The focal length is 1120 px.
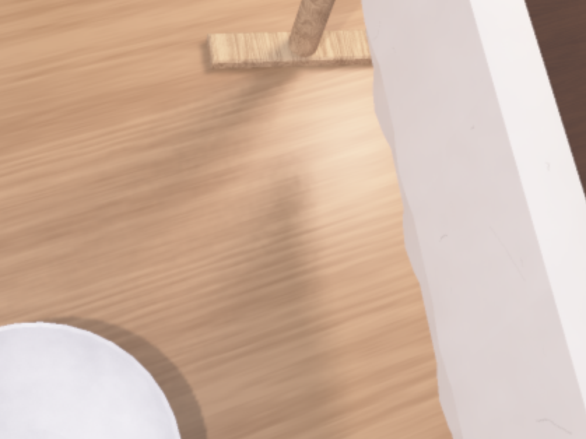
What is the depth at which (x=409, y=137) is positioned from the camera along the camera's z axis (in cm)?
66.1

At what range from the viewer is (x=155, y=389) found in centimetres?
74.4

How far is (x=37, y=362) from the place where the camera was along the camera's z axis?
769 millimetres

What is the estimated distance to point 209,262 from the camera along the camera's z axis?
85.8 centimetres

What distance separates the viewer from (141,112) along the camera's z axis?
904 millimetres

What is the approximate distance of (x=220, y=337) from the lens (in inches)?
32.80

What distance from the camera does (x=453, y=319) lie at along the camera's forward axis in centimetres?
61.1

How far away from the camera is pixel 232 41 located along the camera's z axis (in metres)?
0.938
